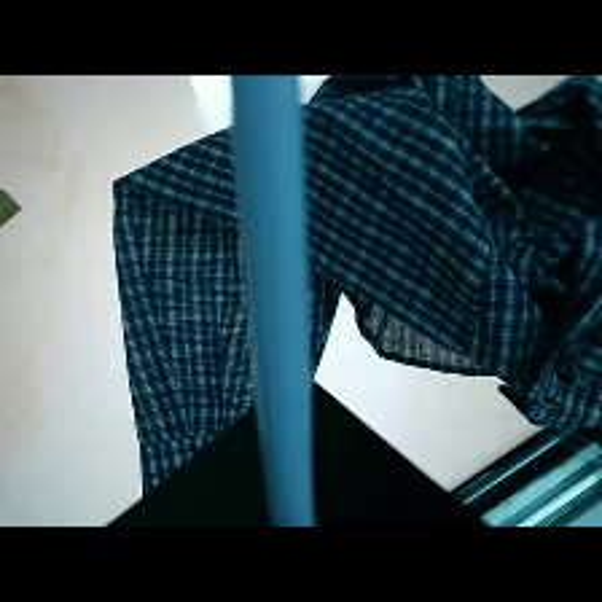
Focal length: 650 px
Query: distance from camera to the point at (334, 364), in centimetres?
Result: Around 53.5 centimetres
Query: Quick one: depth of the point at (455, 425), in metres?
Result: Around 0.544 metres
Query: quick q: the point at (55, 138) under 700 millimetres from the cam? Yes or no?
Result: Yes
